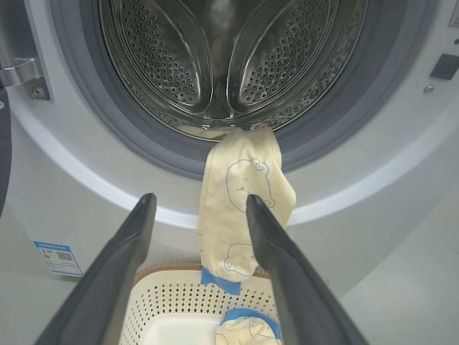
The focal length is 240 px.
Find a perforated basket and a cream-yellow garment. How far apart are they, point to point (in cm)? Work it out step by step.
Perforated basket: pixel (176, 307), depth ≈ 42.8 cm
Cream-yellow garment: pixel (242, 173), depth ≈ 28.0 cm
Gap across the image ≈ 26.8 cm
Depth gap = 42.8 − 28.0 = 14.8 cm
Distance = √(gap across the image² + depth gap²) = √(26.8² + 14.8²) = 30.6 cm
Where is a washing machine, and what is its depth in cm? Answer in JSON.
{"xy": [419, 110], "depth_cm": 23.4}
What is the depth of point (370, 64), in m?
0.228
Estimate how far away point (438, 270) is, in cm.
56.6
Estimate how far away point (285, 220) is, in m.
0.285
